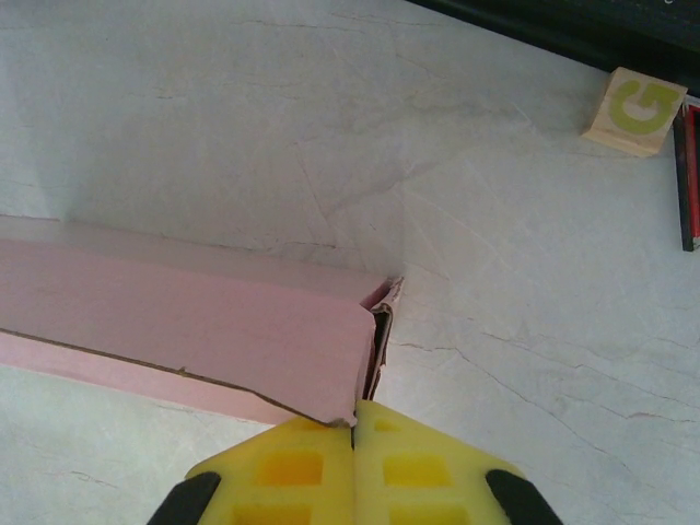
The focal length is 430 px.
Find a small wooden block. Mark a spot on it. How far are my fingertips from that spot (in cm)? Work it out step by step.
Where the fingertips would meet: pixel (351, 426), depth ≈ 9.3 cm
Small wooden block: pixel (640, 104), depth ≈ 18.5 cm
Ahead = object depth - fingertip depth = 18.5 - 9.3 = 9.2 cm
Right of the fingertips ≈ 12.7 cm
Down from the fingertips ≈ -10.4 cm
Distance = √(ahead² + right² + down²) = √(9.2² + 12.7² + (-10.4)²) = 18.8 cm
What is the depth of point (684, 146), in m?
0.192
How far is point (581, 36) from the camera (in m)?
0.187
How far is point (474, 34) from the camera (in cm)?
20.8
